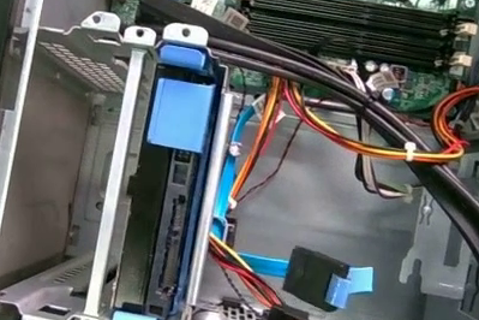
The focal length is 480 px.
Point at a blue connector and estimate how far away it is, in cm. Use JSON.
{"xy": [329, 277], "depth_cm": 13.1}
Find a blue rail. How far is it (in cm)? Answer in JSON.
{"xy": [177, 108], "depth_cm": 18.6}
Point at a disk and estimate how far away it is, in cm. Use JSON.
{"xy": [166, 226], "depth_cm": 18.9}
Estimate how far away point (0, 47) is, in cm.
17.4
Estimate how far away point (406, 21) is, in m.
0.31
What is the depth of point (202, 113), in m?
0.19
